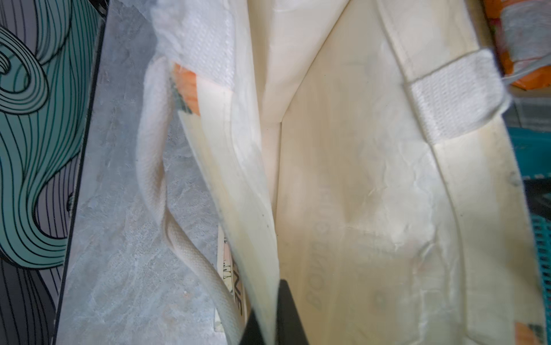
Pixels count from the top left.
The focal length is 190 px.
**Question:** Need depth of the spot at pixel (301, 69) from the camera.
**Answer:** The spot at pixel (301, 69) sits about 0.168 m away.

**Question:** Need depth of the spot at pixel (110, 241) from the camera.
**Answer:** The spot at pixel (110, 241) sits about 0.330 m away.

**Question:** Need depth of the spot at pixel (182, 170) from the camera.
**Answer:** The spot at pixel (182, 170) sits about 0.358 m away.

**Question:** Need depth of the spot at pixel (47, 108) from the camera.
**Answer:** The spot at pixel (47, 108) sits about 0.345 m away.

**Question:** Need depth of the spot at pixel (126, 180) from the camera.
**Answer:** The spot at pixel (126, 180) sits about 0.350 m away.

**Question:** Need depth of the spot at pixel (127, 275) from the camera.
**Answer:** The spot at pixel (127, 275) sits about 0.322 m away.

